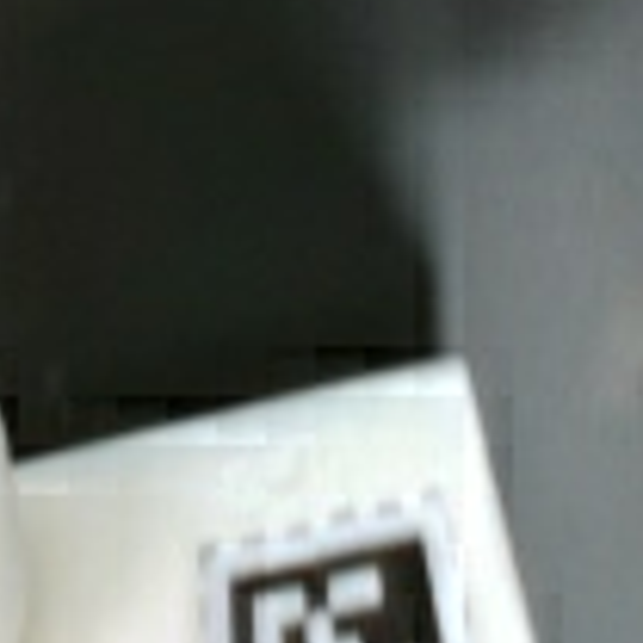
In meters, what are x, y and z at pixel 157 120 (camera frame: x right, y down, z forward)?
(-0.018, -0.013, 0.108)

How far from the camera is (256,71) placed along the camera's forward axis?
4.25 inches

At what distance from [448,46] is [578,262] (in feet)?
0.076

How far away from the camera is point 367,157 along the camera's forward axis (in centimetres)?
11.2

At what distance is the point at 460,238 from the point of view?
0.383ft

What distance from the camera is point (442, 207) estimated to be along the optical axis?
0.378ft

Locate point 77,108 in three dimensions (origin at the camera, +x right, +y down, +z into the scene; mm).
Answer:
(-27, -13, 107)

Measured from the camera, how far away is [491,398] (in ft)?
0.406

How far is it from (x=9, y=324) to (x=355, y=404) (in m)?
0.042

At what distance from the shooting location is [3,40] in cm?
10.4

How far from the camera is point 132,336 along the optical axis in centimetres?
11.6

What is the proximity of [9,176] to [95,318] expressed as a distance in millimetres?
14

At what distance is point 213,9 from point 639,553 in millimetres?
70

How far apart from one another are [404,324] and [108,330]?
36mm

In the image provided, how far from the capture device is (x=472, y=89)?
0.111 m

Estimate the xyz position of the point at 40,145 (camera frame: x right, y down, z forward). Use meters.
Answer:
(-0.032, -0.011, 0.108)

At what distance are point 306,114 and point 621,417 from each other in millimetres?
46

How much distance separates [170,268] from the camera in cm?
11.4
